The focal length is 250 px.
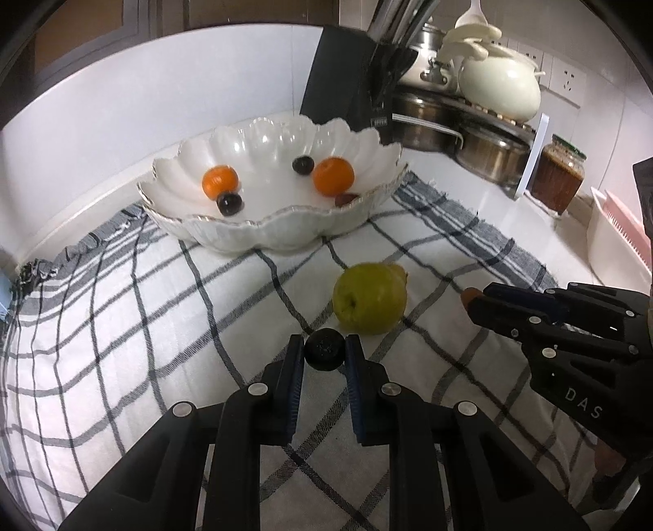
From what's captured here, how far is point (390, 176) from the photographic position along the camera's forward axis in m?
0.23

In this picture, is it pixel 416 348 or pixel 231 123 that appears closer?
pixel 416 348

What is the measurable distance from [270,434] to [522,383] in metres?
0.19

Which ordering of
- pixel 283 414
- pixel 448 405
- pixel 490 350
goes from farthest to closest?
1. pixel 490 350
2. pixel 448 405
3. pixel 283 414

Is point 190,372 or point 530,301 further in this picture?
point 190,372

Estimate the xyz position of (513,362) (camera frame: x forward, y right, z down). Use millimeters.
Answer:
(147, 148, 74)

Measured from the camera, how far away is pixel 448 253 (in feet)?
0.76

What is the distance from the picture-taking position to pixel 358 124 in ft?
1.06

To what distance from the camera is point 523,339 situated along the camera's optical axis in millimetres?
91

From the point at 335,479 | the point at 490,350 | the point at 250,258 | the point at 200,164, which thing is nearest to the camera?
the point at 335,479

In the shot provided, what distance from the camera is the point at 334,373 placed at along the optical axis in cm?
15.0

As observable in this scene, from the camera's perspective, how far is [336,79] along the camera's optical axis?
11.61 inches

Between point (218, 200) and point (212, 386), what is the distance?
180 millimetres

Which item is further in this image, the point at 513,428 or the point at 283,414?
the point at 513,428

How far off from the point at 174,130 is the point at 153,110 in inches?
2.09

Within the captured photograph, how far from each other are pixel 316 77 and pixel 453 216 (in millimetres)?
294

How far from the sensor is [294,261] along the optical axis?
218mm

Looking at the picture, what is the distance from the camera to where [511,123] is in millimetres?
280

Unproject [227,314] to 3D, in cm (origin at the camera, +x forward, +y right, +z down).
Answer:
(17.7, -7.5, 3.7)

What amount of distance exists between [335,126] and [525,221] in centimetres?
32.4

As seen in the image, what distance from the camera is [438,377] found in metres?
0.14

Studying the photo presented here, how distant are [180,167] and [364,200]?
0.804 ft

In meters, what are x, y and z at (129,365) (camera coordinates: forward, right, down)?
(0.138, -0.152, 0.075)
